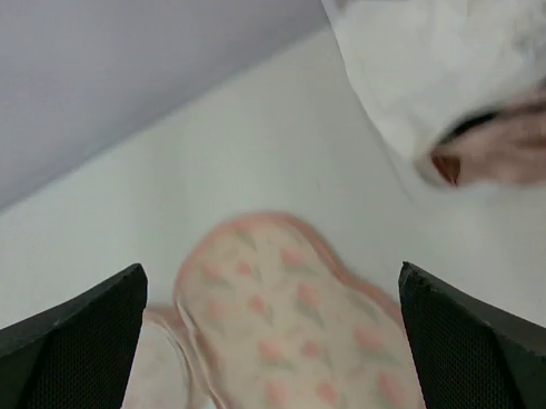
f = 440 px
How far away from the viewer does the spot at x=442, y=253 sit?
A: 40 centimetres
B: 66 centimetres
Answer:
A
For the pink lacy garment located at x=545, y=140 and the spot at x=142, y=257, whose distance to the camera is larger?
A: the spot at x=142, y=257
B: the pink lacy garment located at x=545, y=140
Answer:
A
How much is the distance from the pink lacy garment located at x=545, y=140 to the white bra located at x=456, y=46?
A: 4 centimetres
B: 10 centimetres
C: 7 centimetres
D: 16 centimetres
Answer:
B
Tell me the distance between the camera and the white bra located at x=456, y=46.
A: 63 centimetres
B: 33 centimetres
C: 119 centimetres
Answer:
B
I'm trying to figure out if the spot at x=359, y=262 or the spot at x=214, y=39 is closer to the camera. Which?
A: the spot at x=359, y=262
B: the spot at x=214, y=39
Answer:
A
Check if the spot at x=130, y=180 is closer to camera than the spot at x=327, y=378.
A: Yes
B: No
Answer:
B
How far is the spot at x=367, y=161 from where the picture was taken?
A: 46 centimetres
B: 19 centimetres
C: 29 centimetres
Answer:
A
